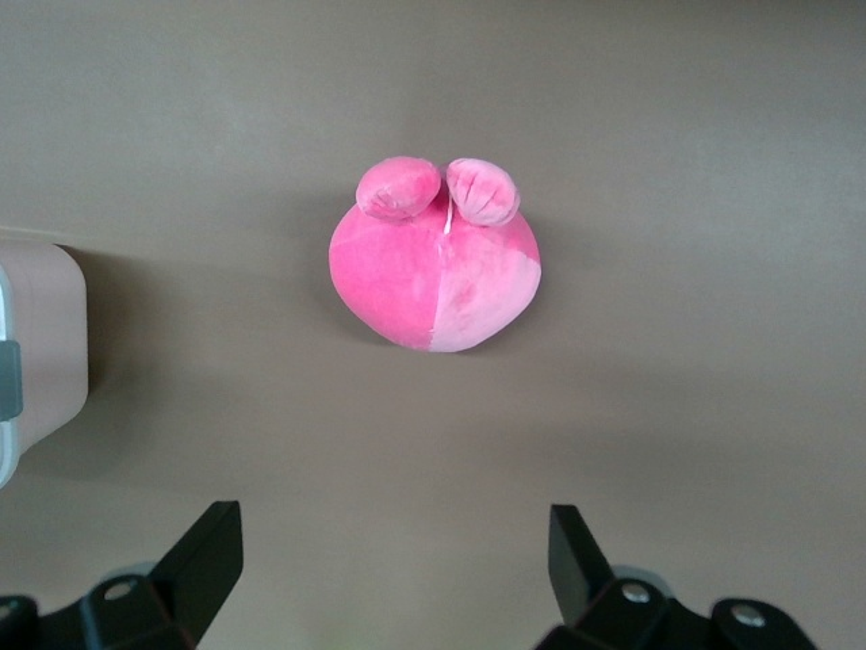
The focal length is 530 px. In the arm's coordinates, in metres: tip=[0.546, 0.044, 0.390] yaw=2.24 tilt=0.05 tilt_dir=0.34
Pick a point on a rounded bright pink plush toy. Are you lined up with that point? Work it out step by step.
Rounded bright pink plush toy: pixel (437, 264)
Where the gripper would land: (425, 343)
Error right in the picture ≈ 0.012 m
Error up in the picture ≈ 0.068 m
Picture right, in the arm's axes = (cos(yaw), sin(yaw)) = (cos(2.24), sin(2.24)) = (-0.620, 0.784)
Picture up, in the arm's axes = (-sin(yaw), cos(yaw)) = (-0.784, -0.620)
Move = error right × picture right + error up × picture up = 0.012 × (-0.620, 0.784) + 0.068 × (-0.784, -0.620) = (-0.061, -0.033) m
Goal = tip + move = (0.546, 0.044) + (-0.061, -0.033) = (0.485, 0.011) m
Length of the move = √((-0.061)² + (-0.033)²) = 0.069 m
Lined up (within 0.02 m)? 0.069 ≥ 0.02, so no
